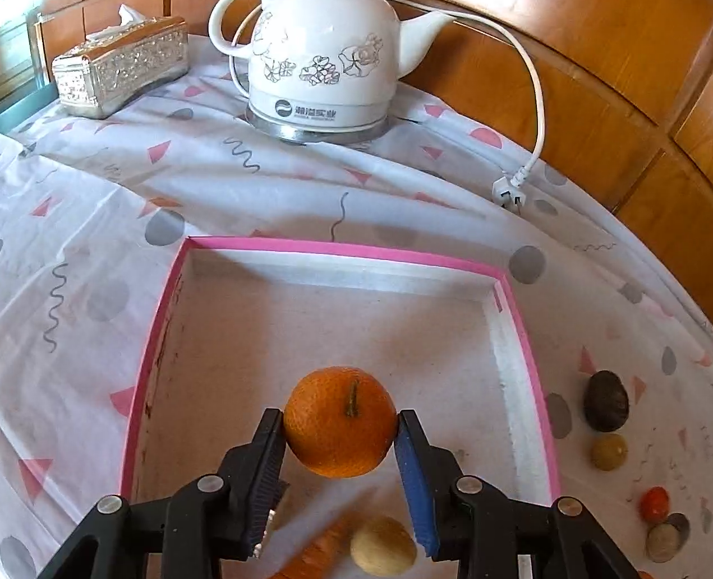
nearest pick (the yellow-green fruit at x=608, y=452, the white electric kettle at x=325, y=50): The yellow-green fruit.
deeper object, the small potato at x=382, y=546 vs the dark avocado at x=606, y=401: The dark avocado.
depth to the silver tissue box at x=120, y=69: 11.2 inches.
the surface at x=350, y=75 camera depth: 10.1 inches.
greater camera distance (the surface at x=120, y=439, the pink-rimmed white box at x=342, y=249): The pink-rimmed white box at x=342, y=249.
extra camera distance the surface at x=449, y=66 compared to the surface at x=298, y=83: 3.1 inches.
